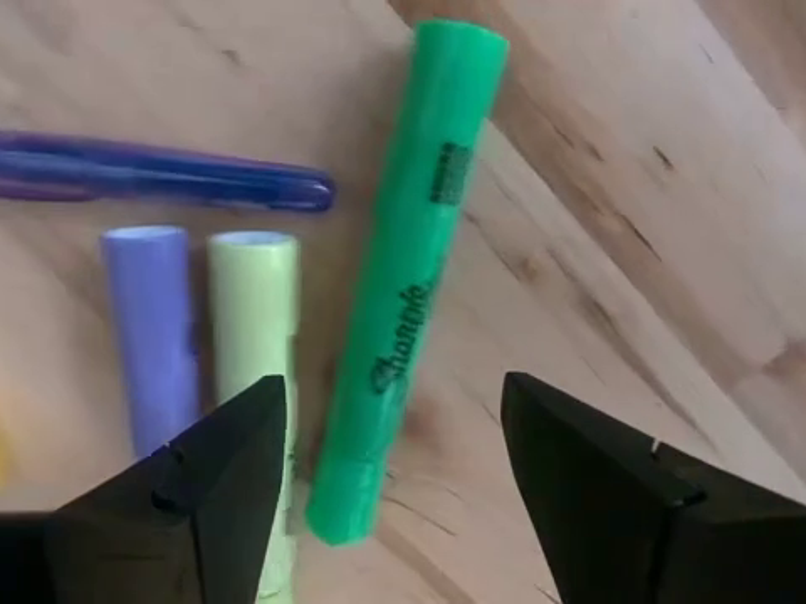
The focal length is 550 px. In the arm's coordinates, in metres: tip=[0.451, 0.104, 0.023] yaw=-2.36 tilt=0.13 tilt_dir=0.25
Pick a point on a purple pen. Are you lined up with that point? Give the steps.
Purple pen: at (121, 171)
Where the gripper would land: (402, 372)
Offset right in the picture ~ -0.061 m
Offset up in the picture ~ 0.042 m
Picture right, in the arm's axes = (cos(yaw), sin(yaw)) = (cos(-2.36), sin(-2.36)) = (-0.710, -0.704)
Picture up, in the arm's axes = (-sin(yaw), cos(yaw)) = (0.704, -0.710)
Move = offset right * picture right + offset up * picture up = -0.061 * (-0.710, -0.704) + 0.042 * (0.704, -0.710) = (0.073, 0.013) m
Target = tip + move = (0.451, 0.104) + (0.073, 0.013) = (0.524, 0.117) m
Length of the move = sqrt(0.073**2 + 0.013**2) = 0.074 m
Lined up (within 0.02 m)? 0.074 >= 0.02, so no
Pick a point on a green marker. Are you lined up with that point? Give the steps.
Green marker: at (402, 287)
Where the gripper would land: (402, 372)
Offset right in the picture ~ -0.001 m
Offset up in the picture ~ 0.019 m
Picture right, in the arm's axes = (cos(yaw), sin(yaw)) = (cos(-2.36), sin(-2.36)) = (-0.710, -0.704)
Picture up, in the arm's axes = (-sin(yaw), cos(yaw)) = (0.704, -0.710)
Move = offset right * picture right + offset up * picture up = -0.001 * (-0.710, -0.704) + 0.019 * (0.704, -0.710) = (0.014, -0.013) m
Target = tip + move = (0.451, 0.104) + (0.014, -0.013) = (0.465, 0.091) m
Length of the move = sqrt(0.014**2 + (-0.013)**2) = 0.019 m
Lined up (within 0.02 m)? 0.019 < 0.02, so yes
